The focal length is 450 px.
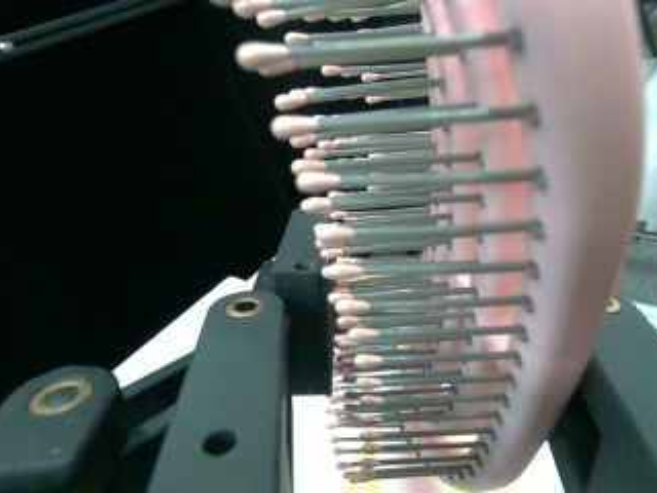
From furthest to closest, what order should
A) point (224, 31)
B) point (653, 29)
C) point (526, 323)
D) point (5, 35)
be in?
point (653, 29)
point (224, 31)
point (5, 35)
point (526, 323)

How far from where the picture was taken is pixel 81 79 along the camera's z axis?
37.80 inches

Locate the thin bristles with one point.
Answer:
[413,185]

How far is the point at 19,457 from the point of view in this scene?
0.052m

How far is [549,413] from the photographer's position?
64 mm

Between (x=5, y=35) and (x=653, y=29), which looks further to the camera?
(x=653, y=29)

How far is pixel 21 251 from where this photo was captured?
98.6cm

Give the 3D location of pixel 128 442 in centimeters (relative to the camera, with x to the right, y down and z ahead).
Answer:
(-2.7, 2.7, 6.3)

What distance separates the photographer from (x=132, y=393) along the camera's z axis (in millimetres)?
69

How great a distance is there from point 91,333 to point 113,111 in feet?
1.697

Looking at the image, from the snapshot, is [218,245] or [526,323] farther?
[218,245]

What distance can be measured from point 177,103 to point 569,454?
1139mm

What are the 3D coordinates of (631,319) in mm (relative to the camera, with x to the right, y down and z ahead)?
(48, 11, 66)

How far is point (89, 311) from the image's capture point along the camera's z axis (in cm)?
108.5

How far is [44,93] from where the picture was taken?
3.072ft

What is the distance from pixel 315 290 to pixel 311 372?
19 millimetres

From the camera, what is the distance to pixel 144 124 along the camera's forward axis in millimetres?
1043

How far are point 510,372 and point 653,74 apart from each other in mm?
3079
